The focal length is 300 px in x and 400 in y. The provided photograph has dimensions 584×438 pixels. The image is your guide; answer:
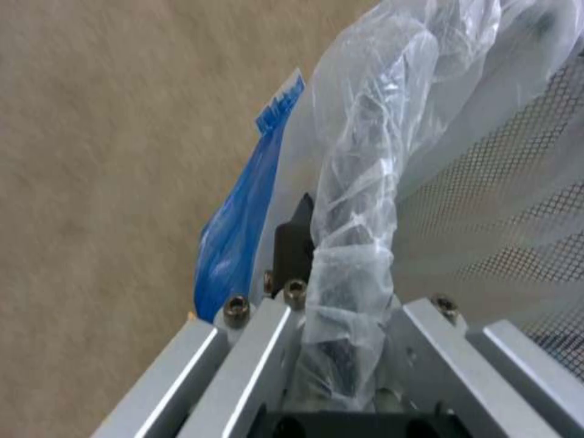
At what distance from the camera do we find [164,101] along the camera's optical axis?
41.2 cm

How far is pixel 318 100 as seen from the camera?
0.410 ft

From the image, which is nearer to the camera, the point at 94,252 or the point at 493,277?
the point at 493,277

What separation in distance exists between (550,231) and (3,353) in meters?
0.463

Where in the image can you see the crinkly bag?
(365, 151)

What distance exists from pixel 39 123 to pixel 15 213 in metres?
0.084

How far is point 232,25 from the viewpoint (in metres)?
0.491

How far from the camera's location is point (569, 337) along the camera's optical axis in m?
0.178

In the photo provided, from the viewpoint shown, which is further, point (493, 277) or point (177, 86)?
point (177, 86)

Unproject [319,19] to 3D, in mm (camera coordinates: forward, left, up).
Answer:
(585, -52, 300)

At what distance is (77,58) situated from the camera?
37.4 cm

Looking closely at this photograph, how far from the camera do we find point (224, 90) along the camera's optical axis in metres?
0.457

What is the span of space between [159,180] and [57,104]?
13.3 centimetres

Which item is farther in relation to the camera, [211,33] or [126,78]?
[211,33]

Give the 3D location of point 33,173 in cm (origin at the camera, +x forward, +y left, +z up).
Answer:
(32.7, 29.2, 3.9)

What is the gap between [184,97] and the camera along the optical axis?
0.427 meters

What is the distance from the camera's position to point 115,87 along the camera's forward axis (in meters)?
0.387

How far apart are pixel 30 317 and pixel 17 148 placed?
14.2 cm
